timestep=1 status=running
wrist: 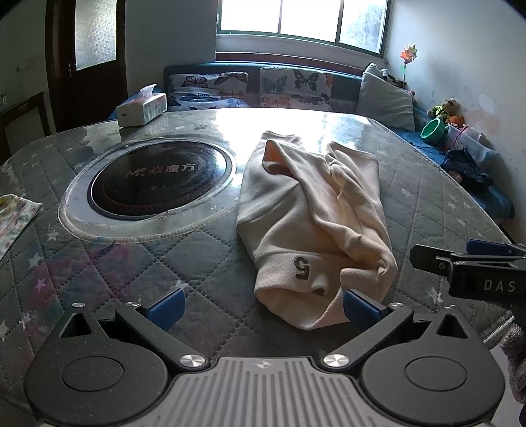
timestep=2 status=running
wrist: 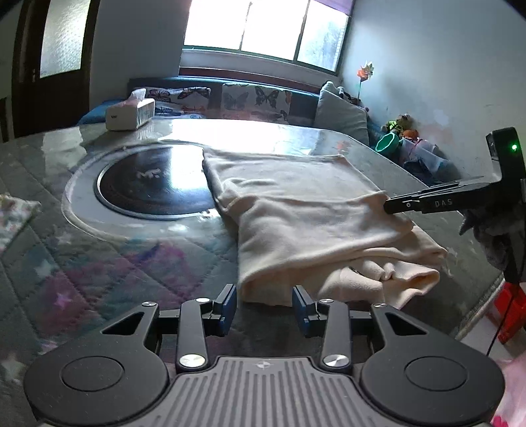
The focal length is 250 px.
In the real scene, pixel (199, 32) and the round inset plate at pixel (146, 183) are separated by 2700 millimeters, point to point.
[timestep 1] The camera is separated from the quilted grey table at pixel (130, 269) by 202 millimeters.
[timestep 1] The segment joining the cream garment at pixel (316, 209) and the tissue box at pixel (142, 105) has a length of 482 millimeters.
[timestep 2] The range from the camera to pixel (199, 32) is 2079 millimeters.
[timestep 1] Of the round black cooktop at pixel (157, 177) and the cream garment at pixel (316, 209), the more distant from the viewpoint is the round black cooktop.
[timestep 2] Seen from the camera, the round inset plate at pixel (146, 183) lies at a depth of 301 millimeters.
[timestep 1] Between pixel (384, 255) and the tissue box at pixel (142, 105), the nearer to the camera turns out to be pixel (384, 255).
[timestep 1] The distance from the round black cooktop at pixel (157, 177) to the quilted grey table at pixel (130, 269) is 174 millimeters.
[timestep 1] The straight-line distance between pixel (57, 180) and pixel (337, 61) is 2962 millimeters.
